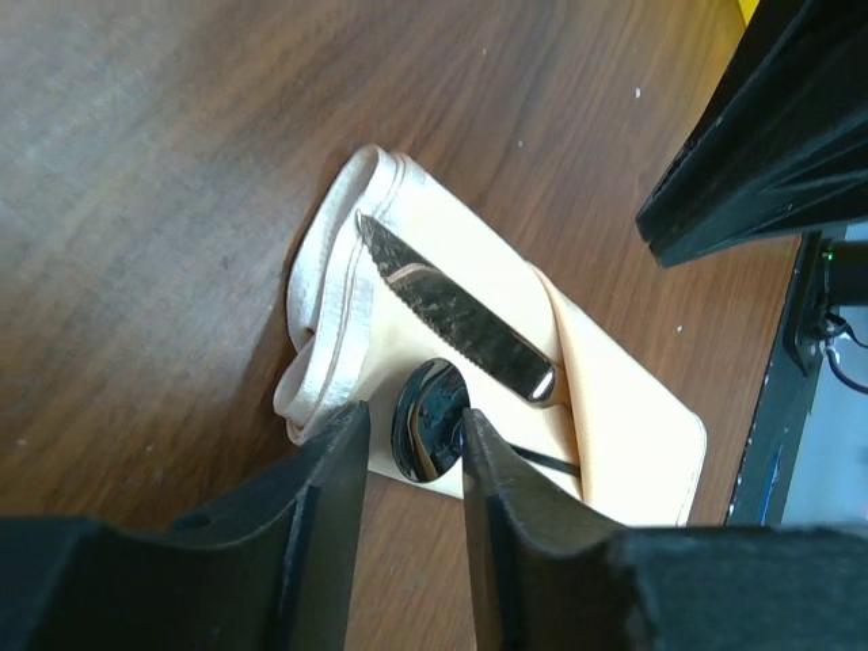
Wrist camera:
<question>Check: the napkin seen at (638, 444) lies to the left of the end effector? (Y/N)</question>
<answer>N</answer>
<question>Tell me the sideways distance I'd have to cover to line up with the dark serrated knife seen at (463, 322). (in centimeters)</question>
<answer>right: 1.6</answer>
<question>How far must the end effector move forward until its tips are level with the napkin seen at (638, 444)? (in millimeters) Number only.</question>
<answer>47</answer>
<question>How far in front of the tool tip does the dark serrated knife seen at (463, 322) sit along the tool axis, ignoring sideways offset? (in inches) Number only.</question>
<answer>1.8</answer>
